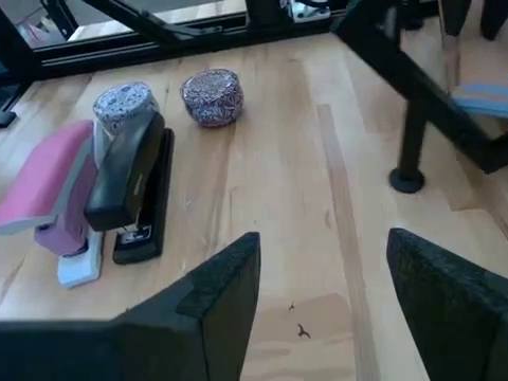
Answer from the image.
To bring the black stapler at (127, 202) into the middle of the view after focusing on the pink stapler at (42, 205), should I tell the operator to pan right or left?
Right

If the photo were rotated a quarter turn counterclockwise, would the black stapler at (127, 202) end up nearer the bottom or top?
Bottom

